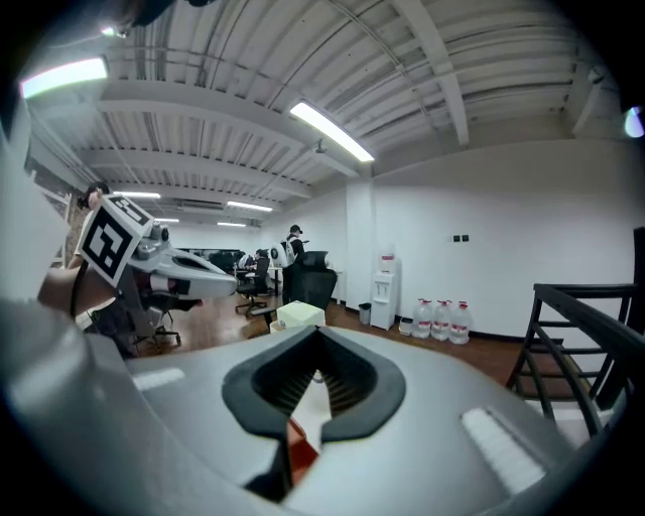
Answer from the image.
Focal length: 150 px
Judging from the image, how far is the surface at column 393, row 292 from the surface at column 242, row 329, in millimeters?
Estimated: 2133 millimeters.

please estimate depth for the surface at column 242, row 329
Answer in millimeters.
Somewhere near 1844 millimeters.

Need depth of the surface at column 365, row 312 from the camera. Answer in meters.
2.104 meters, roughly.

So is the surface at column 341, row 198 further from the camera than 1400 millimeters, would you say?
Yes

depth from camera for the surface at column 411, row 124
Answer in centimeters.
142.0 centimeters or so.

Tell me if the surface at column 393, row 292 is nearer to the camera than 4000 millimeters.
Yes

